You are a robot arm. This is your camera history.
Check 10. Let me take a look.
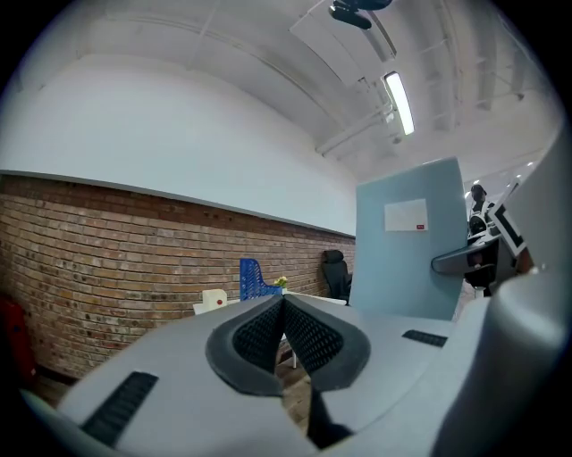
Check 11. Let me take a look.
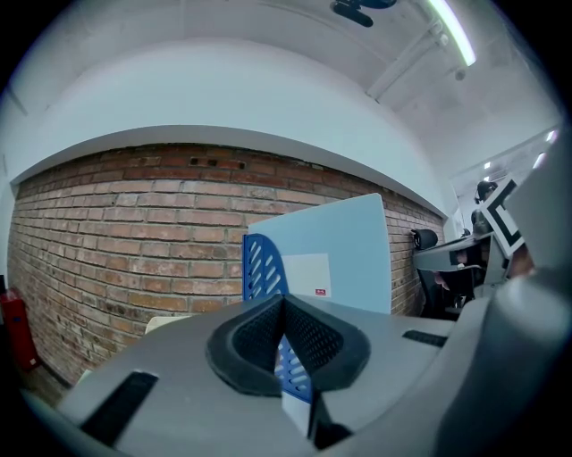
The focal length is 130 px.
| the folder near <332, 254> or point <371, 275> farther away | the folder near <332, 254> |
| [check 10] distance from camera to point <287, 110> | 1.55 metres |
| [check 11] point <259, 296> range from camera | 0.22 metres |
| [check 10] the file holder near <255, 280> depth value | 0.78 metres |
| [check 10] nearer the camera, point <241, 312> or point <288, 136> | point <241, 312> |
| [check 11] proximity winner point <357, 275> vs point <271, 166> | point <357, 275> |
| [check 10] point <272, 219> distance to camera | 1.25 metres |
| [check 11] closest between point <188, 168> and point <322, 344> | point <322, 344> |
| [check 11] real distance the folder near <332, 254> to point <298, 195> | 0.45 metres |
